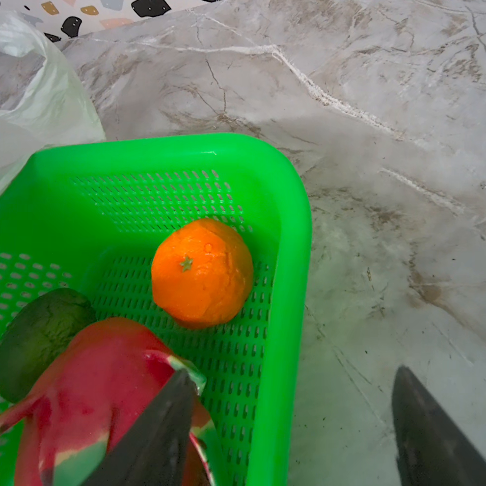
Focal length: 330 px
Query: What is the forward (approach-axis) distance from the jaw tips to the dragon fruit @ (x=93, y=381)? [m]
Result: 0.049 meters
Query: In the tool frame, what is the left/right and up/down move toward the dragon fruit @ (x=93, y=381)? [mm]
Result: left 98 millimeters, down 64 millimeters
